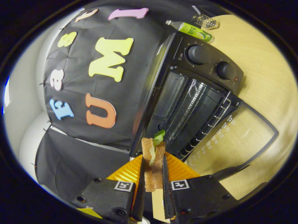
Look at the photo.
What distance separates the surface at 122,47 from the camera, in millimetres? 503 mm
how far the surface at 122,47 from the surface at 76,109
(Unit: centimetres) 69.9 cm
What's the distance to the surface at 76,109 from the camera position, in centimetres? 75.7 cm
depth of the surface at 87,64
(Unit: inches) 22.7 in
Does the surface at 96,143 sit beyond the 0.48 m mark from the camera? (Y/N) Y
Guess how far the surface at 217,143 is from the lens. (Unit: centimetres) 20.2 cm
